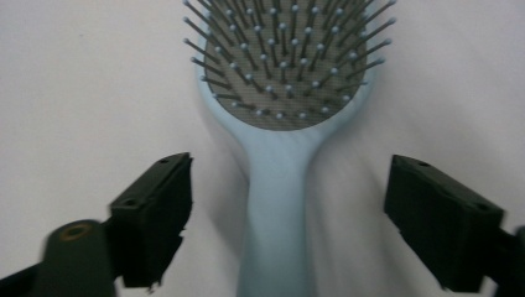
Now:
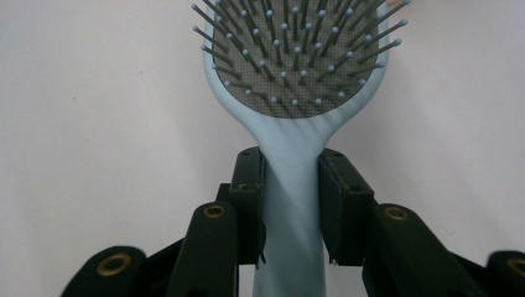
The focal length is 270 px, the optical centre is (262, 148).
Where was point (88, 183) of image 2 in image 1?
[19, 189]
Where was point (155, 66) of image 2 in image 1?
[100, 23]
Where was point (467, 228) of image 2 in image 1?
out of view
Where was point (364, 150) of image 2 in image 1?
[408, 114]
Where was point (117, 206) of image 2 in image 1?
[55, 217]
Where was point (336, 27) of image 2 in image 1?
moved
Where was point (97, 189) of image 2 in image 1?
[30, 196]
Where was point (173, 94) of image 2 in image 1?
[124, 59]
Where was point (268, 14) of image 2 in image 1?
moved
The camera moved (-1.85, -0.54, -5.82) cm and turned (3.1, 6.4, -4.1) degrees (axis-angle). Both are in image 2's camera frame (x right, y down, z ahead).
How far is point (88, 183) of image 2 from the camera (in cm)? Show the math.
In image 1: (19, 189)
Lens distortion: small
With the camera's turn undone = (19, 189) rotated by (-3.1, -6.4, 4.1) degrees = (-48, 189)
Shift in x = -48 - 88 = -136 px
Pixels from centre = -48 - 262 = -310 px
Depth = (focal length * move right - pixels from centre * move ahead) / shift = (270 * (-1.85) - (-310) * (-5.82)) / (-136) = (-499.5 - 1804.2) / (-136) = -2303.7 / (-136) = 16.9 cm
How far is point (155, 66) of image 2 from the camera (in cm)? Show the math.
In image 1: (100, 23)
Lens distortion: small
With the camera's turn undone = (100, 23) rotated by (-3.1, -6.4, 4.1) degrees = (70, 19)
Shift in x = 70 - 155 = -85 px
Pixels from centre = 70 - 262 = -192 px
Depth = (focal length * move right - pixels from centre * move ahead) / shift = (270 * (-1.85) - (-192) * (-5.82)) / (-85) = (-499.5 - 1117.44) / (-85) = -1616.94 / (-85) = 19.0 cm
